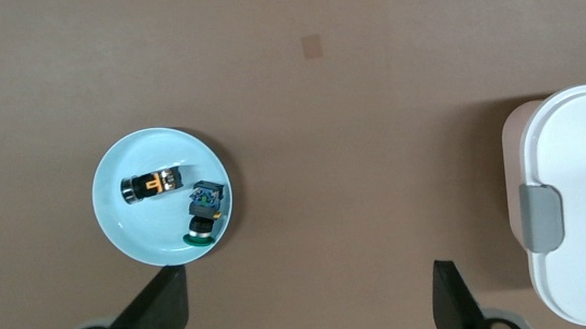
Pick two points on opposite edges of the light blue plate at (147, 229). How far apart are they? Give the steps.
Real size ≈ 18.5 cm
Opposite edges: (93, 196), (231, 196)
Size in the image = 231 − 93 = 138 px
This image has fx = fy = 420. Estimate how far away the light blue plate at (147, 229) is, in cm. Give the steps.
Depth = focal length × real size / size in the image = 420 × 18.5 / 138 = 56.3 cm
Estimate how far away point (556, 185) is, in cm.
38.6
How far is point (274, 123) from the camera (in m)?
0.548
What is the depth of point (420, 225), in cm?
55.1
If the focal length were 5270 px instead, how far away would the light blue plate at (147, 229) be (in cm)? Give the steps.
Depth = focal length × real size / size in the image = 5270 × 18.5 / 138 = 706.5 cm
